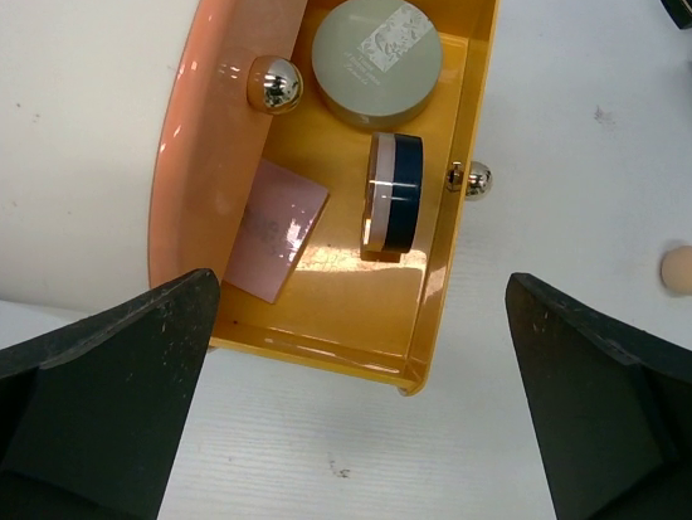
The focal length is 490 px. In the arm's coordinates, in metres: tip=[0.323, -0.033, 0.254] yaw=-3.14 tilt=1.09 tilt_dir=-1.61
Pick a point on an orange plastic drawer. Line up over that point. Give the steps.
Orange plastic drawer: pixel (479, 54)
Going straight down, the gripper lands at: (353, 303)
Gap right in the picture ≈ 0.063 m
Gap up in the picture ≈ 0.126 m
Picture right, in the arm's axes = (cos(yaw), sin(yaw)) = (cos(-3.14), sin(-3.14)) = (-1.000, -0.002)
Picture up, in the arm's axes = (-sin(yaw), cos(yaw)) = (0.002, -1.000)
Move = gap right * picture right + gap up * picture up = 0.063 * (-1.000, -0.002) + 0.126 * (0.002, -1.000) = (-0.063, -0.126) m
New position = tip + move = (0.323, -0.033) + (-0.063, -0.126) = (0.260, -0.159) m
Distance to move = sqrt((-0.063)^2 + (-0.126)^2) = 0.141 m
Already lined up (within 0.02 m)? 0.141 >= 0.02, so no
